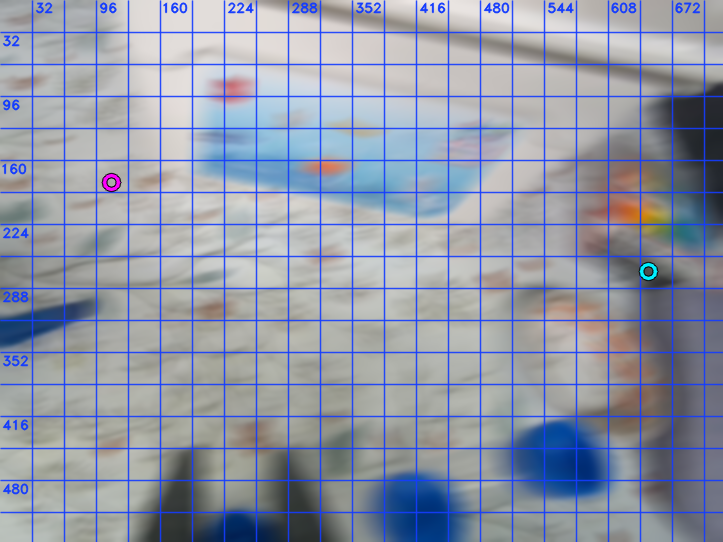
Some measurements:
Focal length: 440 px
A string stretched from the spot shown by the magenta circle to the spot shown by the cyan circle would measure 403 millimeters.
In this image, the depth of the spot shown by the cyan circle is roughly 396 millimeters.
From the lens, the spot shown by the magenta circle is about 281 millimeters away.
